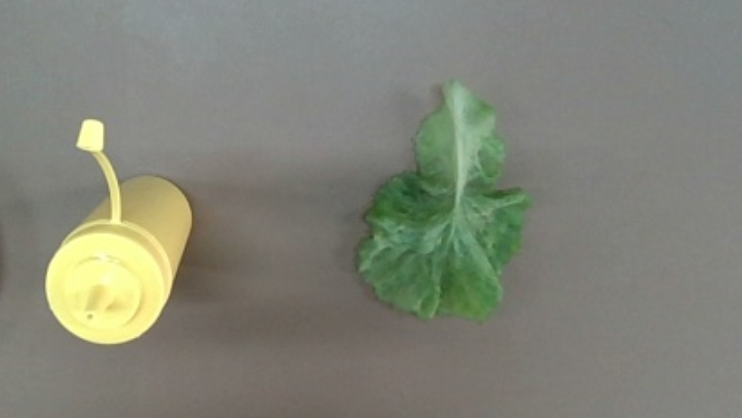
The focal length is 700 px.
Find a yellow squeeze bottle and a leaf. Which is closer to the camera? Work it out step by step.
Yellow squeeze bottle: at (113, 268), depth ≈ 35.1 cm
Leaf: at (438, 247), depth ≈ 50.4 cm
Depths: 35.1 < 50.4
Closer to the camera: yellow squeeze bottle
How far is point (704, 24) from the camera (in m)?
0.469
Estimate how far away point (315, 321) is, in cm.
53.7
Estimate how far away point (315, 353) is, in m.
0.545
